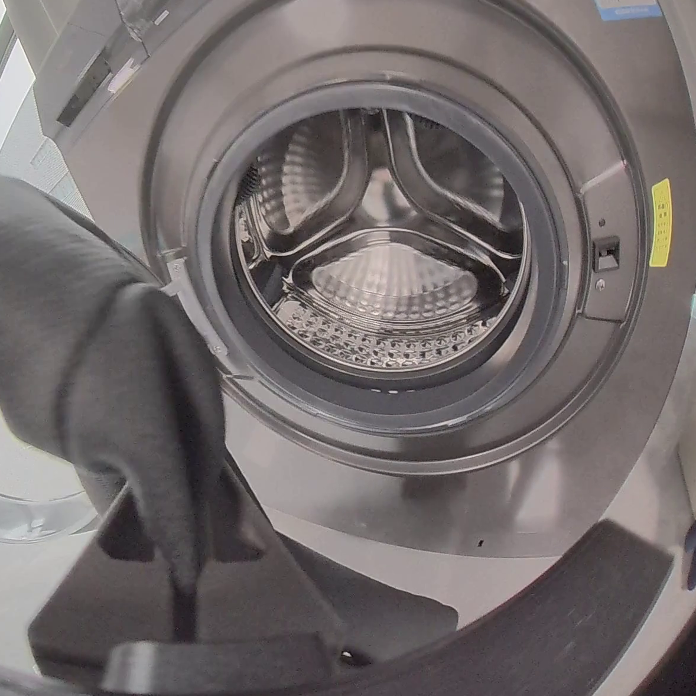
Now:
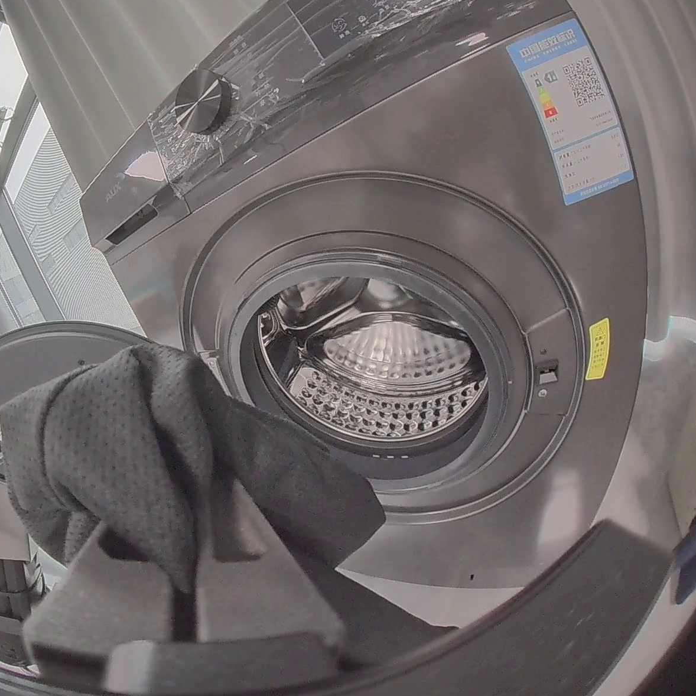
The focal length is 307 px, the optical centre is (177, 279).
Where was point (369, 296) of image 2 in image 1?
[363, 213]
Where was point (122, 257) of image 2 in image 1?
[75, 141]
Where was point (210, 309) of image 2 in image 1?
[174, 188]
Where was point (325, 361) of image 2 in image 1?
[312, 294]
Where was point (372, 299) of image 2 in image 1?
[366, 217]
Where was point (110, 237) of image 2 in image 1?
[62, 117]
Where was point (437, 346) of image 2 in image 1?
[439, 281]
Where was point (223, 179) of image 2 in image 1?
[186, 5]
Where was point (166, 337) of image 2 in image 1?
[124, 239]
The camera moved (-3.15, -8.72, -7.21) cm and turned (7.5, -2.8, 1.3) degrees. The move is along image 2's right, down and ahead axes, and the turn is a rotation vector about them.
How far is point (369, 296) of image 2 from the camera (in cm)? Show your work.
Match in image 1: (363, 213)
Lens distortion: too large to triangulate
Estimated depth ≈ 50.0 cm
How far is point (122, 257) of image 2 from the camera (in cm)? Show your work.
Match in image 1: (75, 141)
Lens distortion: too large to triangulate
Estimated depth ≈ 44.5 cm
